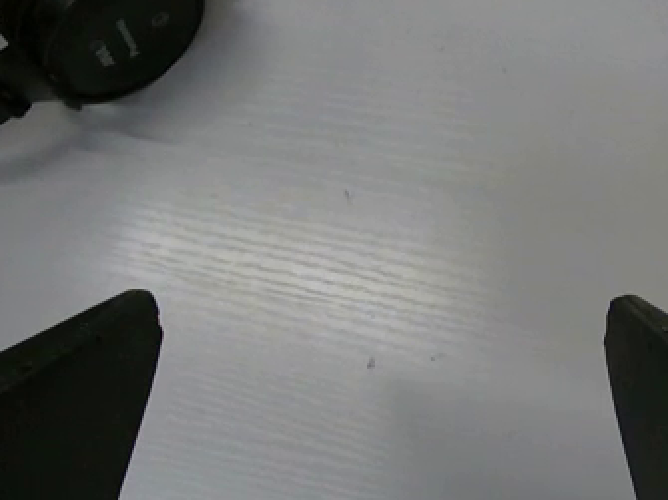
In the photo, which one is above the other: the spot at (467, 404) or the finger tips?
The finger tips appear above the spot at (467, 404) in the photo.
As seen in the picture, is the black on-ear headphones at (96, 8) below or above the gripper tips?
The black on-ear headphones at (96, 8) appears above the gripper tips in the picture.
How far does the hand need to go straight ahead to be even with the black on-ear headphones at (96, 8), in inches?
Around 5.5 in to go.
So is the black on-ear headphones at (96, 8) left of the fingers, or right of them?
That's left.
